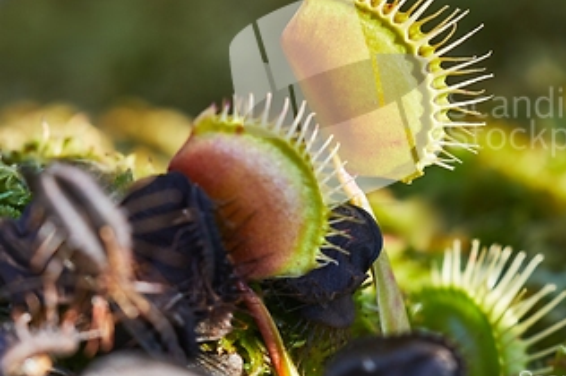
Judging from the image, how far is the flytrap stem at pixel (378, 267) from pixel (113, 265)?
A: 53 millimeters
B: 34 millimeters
B
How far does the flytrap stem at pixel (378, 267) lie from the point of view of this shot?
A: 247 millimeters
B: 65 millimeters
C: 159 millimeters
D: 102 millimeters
C
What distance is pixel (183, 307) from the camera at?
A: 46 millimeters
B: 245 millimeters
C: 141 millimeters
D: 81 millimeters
C
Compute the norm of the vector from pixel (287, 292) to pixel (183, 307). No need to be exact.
17 millimeters
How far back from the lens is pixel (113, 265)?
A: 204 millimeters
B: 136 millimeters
B
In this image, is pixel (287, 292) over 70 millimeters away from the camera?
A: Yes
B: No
A
